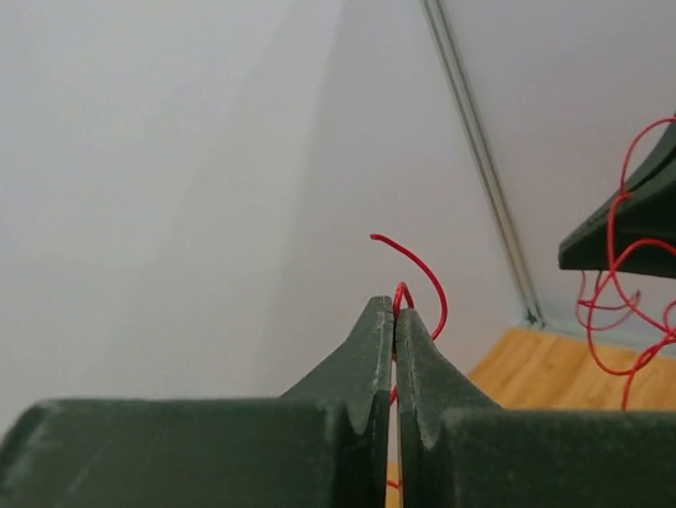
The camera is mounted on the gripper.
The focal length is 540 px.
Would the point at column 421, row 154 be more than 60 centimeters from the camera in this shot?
yep
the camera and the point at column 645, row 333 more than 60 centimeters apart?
yep
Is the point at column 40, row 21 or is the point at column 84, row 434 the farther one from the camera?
the point at column 40, row 21
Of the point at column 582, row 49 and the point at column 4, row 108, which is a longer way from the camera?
the point at column 582, row 49
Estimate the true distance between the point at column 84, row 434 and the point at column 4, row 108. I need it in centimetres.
roughly 68.5 centimeters
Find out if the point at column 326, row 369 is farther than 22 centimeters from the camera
nope
